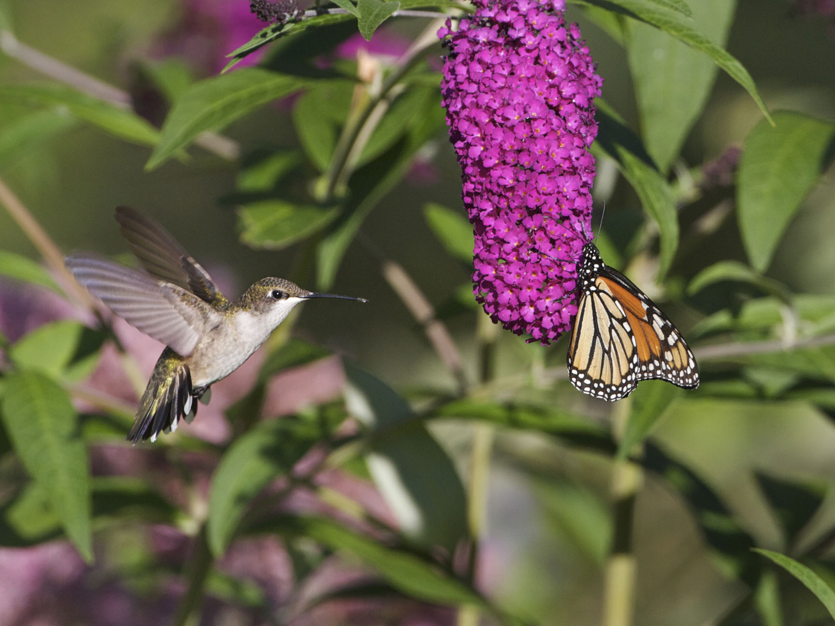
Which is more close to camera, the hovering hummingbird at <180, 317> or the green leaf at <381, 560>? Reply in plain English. The hovering hummingbird is nearer the lens.
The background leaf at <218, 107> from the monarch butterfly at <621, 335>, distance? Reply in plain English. About 15.2 cm apart.
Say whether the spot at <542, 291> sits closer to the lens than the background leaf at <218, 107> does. yes
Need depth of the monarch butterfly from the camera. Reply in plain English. Somewhere near 47.8 cm.
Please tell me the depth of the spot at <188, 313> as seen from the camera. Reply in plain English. About 44.8 cm.
